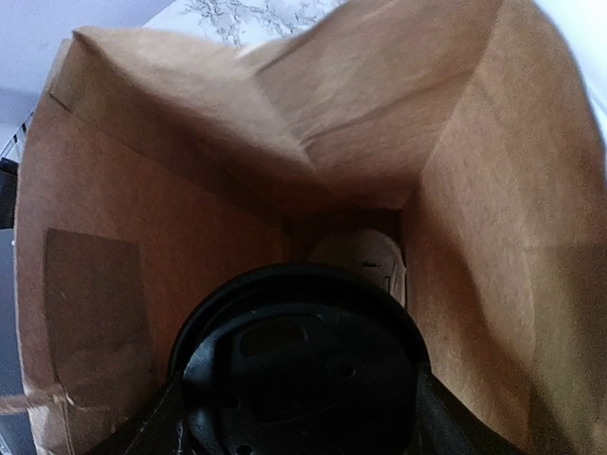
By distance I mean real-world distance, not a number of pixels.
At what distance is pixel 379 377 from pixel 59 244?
0.318 ft

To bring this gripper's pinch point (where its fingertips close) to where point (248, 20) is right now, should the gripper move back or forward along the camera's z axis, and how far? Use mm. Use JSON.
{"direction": "forward", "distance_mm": 323}

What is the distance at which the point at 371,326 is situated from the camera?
81 mm

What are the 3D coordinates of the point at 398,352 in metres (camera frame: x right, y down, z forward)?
(0.028, 0.034, 0.081)

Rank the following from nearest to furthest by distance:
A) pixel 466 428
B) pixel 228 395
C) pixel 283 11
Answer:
1. pixel 466 428
2. pixel 228 395
3. pixel 283 11

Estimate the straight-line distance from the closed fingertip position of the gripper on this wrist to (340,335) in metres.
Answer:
0.028

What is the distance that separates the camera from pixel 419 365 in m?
0.084

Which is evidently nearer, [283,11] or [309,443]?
[309,443]

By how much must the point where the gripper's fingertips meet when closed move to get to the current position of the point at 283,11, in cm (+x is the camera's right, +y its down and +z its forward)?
(-2.0, -36.5, 31.8)

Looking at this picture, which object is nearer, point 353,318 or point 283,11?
point 353,318

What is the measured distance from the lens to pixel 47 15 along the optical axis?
1.121ft

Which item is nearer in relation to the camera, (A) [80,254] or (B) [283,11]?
(A) [80,254]

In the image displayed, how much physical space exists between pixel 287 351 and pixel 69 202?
7.6 centimetres

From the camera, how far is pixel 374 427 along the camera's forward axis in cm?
7.7

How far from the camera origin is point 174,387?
8.2 cm

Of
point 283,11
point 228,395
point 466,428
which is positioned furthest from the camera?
point 283,11

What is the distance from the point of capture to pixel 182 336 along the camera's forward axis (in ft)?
0.290

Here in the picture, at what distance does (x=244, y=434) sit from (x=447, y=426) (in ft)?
0.177

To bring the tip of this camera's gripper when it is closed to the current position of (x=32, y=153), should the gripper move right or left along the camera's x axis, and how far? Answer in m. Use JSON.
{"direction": "left", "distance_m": 0.075}

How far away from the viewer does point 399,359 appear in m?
0.080

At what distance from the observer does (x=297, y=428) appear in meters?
0.077

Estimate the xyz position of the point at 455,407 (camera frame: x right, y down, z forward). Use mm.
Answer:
(40, 46, 67)

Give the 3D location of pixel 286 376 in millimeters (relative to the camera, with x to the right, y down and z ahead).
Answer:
(-2, 40, 81)

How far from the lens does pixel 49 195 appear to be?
75mm

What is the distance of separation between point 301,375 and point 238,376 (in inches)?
0.66

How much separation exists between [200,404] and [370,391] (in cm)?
4.7

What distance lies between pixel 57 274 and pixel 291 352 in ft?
0.226
